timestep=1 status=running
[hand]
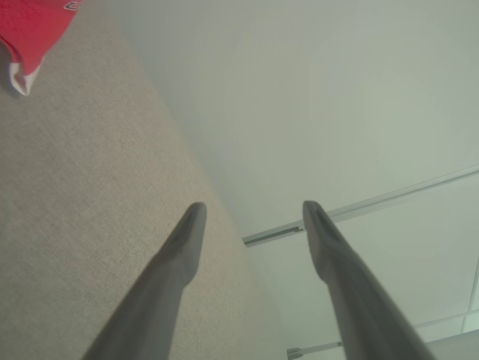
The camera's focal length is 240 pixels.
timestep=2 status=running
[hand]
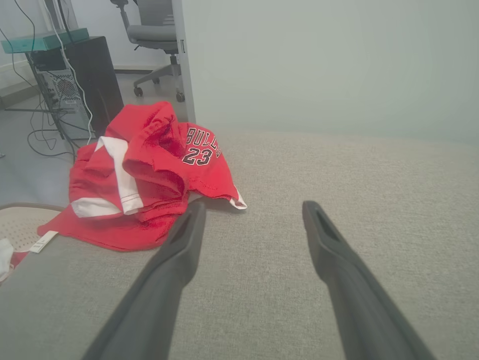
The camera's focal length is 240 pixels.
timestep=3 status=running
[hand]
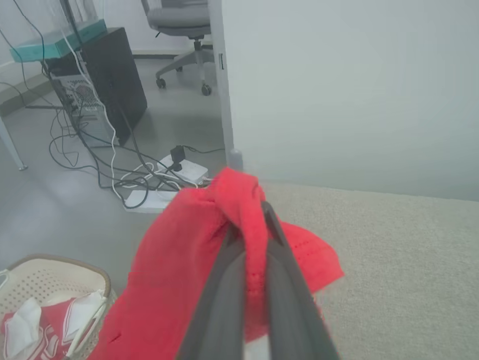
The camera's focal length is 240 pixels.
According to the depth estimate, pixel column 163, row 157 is 1.284 meters from the camera.
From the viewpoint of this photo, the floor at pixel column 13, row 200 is 1.095 meters away.
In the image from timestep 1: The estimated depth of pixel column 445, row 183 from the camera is 0.846 meters.
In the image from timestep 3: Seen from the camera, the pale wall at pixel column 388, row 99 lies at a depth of 0.554 meters.
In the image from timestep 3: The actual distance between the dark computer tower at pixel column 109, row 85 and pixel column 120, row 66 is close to 0.221 meters.
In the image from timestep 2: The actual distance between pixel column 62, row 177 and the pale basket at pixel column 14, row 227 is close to 0.480 meters.
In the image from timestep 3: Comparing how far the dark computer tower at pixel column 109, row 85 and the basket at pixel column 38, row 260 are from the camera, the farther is the dark computer tower.
